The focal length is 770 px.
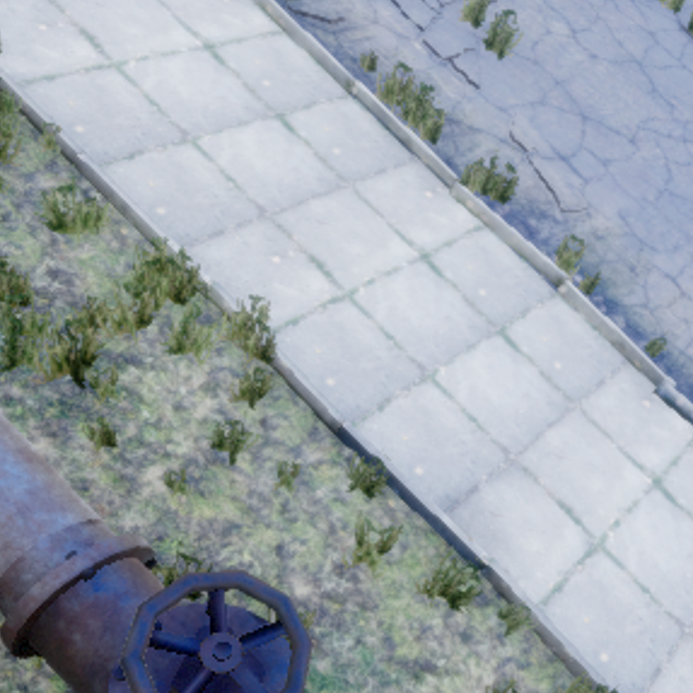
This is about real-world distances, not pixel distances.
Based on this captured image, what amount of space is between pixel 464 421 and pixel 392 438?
0.70 metres

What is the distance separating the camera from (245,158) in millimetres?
7705

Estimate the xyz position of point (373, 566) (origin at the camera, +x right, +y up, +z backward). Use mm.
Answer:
(182, -1510, -5155)

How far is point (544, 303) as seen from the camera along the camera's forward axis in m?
7.61

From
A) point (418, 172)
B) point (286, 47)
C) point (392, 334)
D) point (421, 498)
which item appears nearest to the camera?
point (421, 498)

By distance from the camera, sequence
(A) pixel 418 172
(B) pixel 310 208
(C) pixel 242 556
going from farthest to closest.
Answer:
1. (A) pixel 418 172
2. (B) pixel 310 208
3. (C) pixel 242 556

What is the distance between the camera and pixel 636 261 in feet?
27.9

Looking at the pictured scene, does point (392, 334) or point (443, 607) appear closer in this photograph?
point (443, 607)

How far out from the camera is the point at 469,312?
7.23 metres

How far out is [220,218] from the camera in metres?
7.11

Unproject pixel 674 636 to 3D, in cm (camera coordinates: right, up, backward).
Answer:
(258, -226, -547)

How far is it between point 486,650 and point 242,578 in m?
2.79

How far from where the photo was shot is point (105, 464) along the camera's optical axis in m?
5.32

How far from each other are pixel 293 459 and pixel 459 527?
1.31 metres

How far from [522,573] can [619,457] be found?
5.69 ft

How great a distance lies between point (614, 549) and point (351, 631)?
238 centimetres

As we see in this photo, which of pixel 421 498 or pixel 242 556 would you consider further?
pixel 421 498

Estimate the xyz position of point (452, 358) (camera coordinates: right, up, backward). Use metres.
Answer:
(0.95, -0.13, -6.79)

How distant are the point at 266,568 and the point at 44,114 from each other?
416 cm

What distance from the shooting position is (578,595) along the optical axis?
551cm

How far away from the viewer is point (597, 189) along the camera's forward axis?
30.1ft

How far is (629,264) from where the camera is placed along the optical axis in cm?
843
